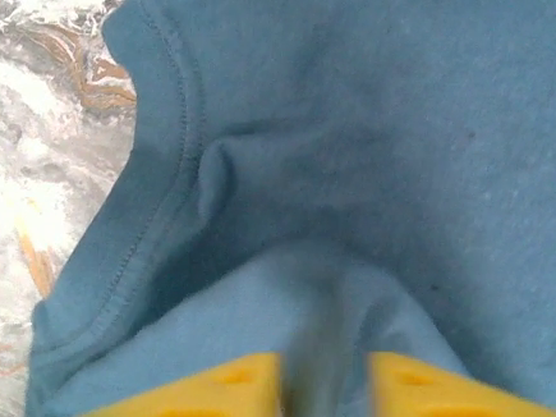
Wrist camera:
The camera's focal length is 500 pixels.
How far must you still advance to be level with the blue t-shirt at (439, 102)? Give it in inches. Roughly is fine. 4 in
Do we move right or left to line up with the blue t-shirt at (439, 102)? right
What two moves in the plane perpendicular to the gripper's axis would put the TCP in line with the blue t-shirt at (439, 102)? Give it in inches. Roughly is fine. 2 in to the right and 1 in up
